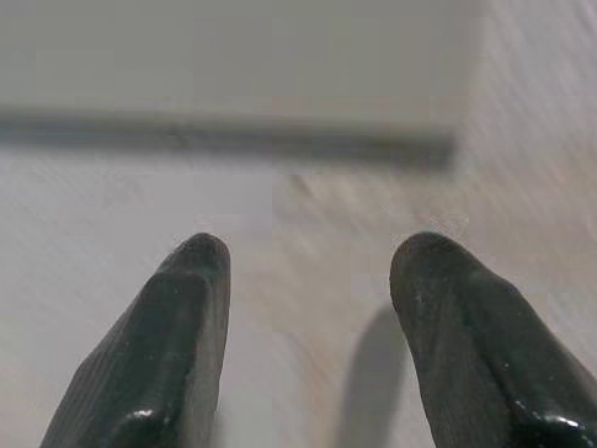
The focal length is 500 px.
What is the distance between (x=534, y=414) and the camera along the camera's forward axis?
0.059 m

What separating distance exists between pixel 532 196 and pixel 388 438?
0.072 m

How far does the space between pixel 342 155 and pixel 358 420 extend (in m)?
0.071

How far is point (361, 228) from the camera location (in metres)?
0.114

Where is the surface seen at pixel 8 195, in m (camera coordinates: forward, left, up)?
(0.130, 0.078, 0.008)

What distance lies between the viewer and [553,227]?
105 mm

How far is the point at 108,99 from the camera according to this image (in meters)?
0.112

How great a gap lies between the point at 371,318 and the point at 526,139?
5.2cm

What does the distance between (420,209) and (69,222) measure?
90 mm

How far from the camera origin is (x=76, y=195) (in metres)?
0.125

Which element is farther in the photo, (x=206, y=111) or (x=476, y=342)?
(x=206, y=111)

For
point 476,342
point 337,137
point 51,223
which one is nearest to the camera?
point 476,342

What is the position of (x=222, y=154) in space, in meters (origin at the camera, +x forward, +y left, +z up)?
(0.113, 0.017, 0.016)

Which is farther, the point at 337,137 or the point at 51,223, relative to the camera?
the point at 51,223

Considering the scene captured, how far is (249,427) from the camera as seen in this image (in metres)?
0.142

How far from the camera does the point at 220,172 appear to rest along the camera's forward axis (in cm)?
11.5

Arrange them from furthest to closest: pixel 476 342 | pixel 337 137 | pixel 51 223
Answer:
pixel 51 223
pixel 337 137
pixel 476 342

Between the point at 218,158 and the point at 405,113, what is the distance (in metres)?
0.042

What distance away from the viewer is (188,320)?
0.227 ft

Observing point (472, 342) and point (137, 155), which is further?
point (137, 155)

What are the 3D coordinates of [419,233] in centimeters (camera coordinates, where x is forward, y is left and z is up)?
(10.6, -2.5, -0.2)

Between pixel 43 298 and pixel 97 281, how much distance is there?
0.021 metres

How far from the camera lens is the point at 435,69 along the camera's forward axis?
0.317 ft
